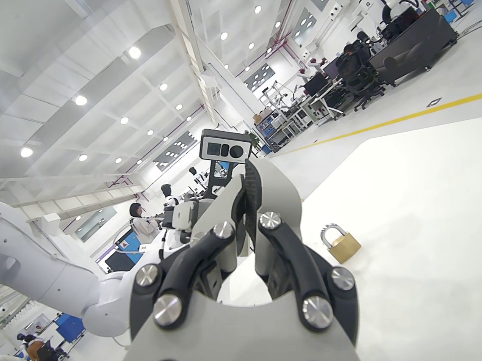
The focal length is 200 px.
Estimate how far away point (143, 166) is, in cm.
634.7
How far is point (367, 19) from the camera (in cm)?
332.8
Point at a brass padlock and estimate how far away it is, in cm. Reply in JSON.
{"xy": [345, 245], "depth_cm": 30.6}
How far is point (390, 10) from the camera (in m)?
2.730
